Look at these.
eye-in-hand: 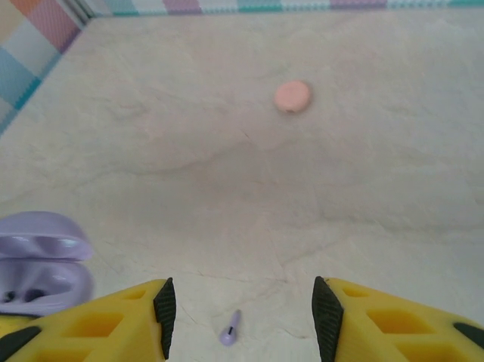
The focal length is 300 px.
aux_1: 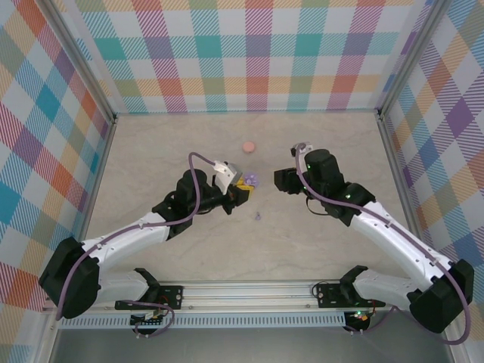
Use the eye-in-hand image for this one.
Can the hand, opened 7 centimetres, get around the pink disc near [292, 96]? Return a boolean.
True
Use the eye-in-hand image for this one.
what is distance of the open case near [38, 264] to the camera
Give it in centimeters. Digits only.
12.8
